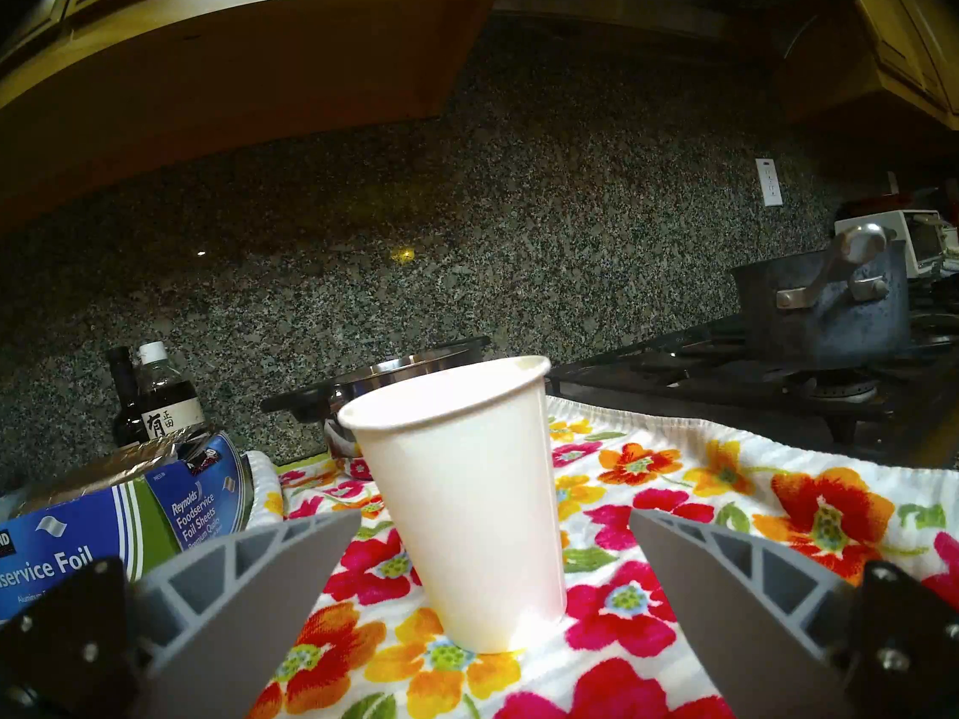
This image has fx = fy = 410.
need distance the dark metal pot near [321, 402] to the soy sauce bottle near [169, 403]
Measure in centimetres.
23.4 cm.
